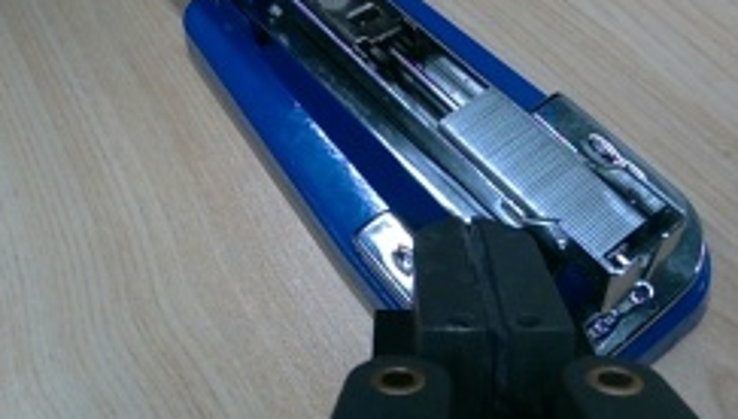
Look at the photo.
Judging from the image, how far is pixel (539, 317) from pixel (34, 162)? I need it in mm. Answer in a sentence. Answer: The Euclidean distance from pixel (539, 317) to pixel (34, 162) measures 134 millimeters.
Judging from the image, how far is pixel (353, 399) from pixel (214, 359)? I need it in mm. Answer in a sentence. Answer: The Euclidean distance from pixel (353, 399) to pixel (214, 359) measures 71 millimeters.
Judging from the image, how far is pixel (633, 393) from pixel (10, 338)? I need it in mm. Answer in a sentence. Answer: The Euclidean distance from pixel (633, 393) to pixel (10, 338) measures 124 millimeters.
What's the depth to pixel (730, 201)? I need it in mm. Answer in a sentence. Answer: From the viewpoint of this photo, pixel (730, 201) is 134 millimeters away.
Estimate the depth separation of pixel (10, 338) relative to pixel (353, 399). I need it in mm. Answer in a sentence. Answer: Depth-wise, pixel (10, 338) exceeds pixel (353, 399) by 72 millimeters.
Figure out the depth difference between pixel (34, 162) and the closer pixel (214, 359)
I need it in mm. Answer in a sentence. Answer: The extra depth of pixel (34, 162) over pixel (214, 359) is 32 millimeters.
